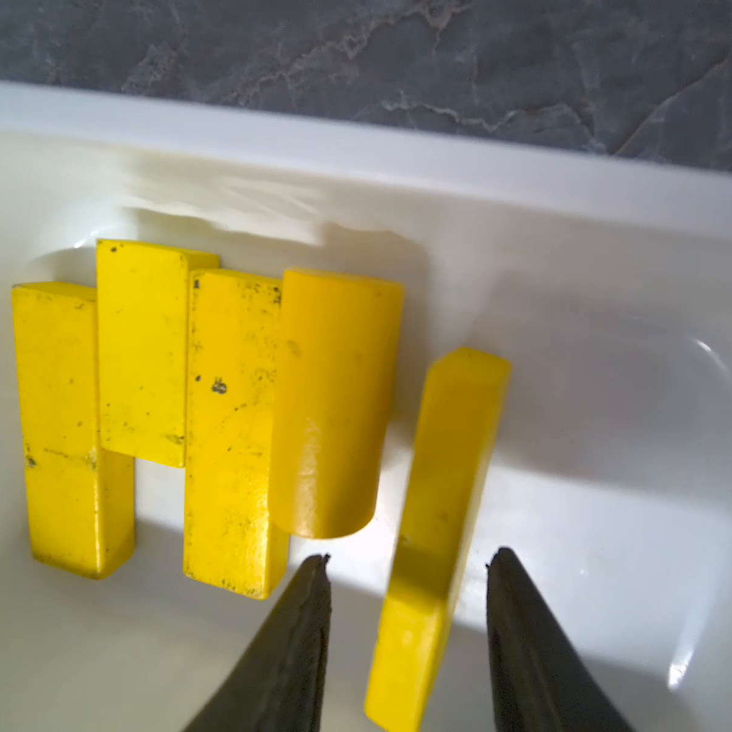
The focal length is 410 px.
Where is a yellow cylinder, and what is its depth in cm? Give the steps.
Location: (342, 311)
Edges: (323, 538), (344, 274)
Apparent size = sqrt((344 - 323)^2 + (538 - 274)^2) = 265 px
True size: about 6.0 cm
Distance = focal length * true size / apparent size = 410 * 6.0 / 265 = 9.3 cm
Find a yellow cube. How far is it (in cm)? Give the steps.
Location: (236, 550)
Edges: (235, 592), (240, 273)
Apparent size = sqrt((240 - 235)^2 + (592 - 273)^2) = 319 px
True size: about 9.0 cm
Distance = focal length * true size / apparent size = 410 * 9.0 / 319 = 11.6 cm
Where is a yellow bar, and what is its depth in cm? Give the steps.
Location: (78, 476)
Edges: (65, 283), (86, 576)
Apparent size = sqrt((86 - 65)^2 + (576 - 283)^2) = 294 px
True size: about 9.1 cm
Distance = focal length * true size / apparent size = 410 * 9.1 / 294 = 12.7 cm
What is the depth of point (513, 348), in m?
0.11
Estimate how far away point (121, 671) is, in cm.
13.5
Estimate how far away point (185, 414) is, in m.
0.12
